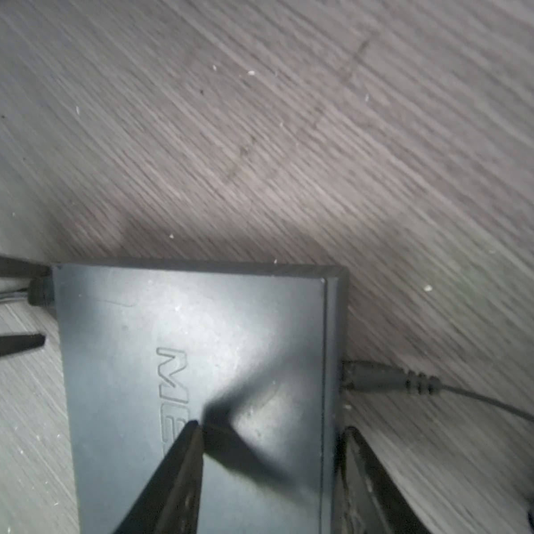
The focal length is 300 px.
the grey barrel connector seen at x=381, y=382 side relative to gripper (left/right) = right
